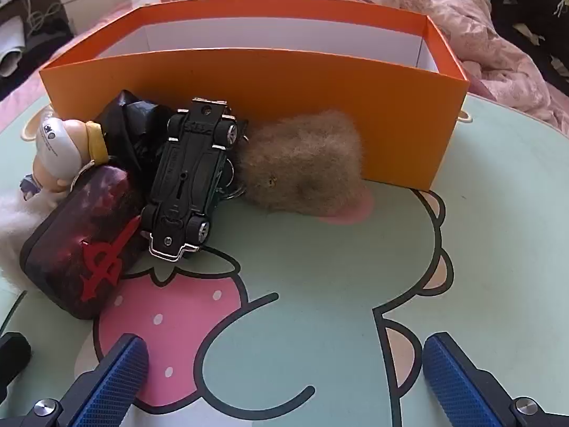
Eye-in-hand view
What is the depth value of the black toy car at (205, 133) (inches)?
~5.3 inches.
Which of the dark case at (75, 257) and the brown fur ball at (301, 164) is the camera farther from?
The brown fur ball.
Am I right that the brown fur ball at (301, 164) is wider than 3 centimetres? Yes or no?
Yes.
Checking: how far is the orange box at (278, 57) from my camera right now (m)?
~0.123 metres.
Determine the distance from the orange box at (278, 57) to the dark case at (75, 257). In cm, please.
~11.9 centimetres.
